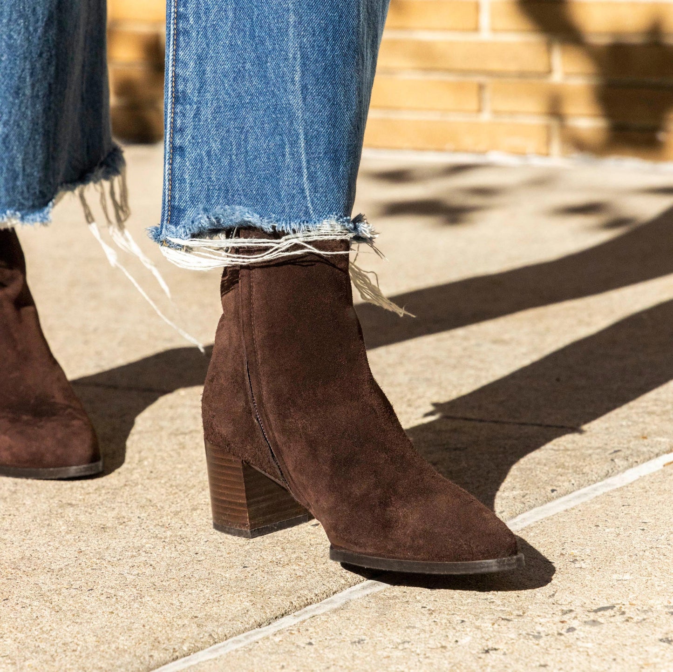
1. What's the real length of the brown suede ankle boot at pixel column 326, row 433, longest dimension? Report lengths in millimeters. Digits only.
266
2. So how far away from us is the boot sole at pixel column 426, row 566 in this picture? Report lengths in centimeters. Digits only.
117.6
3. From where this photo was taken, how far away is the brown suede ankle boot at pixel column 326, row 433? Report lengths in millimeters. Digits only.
1213
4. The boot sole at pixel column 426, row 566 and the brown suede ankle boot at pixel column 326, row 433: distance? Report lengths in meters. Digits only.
0.123
